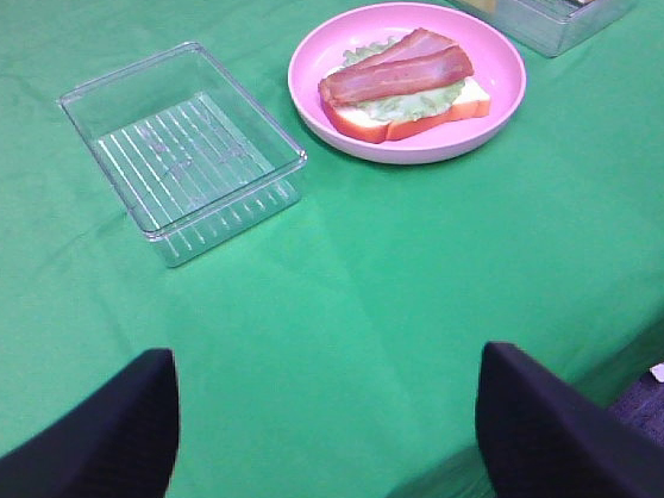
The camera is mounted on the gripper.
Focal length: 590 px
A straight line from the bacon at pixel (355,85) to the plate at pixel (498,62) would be 14.0 centimetres long.
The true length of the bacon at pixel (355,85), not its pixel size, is 13.6 centimetres.
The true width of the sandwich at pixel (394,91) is 13.6 centimetres.
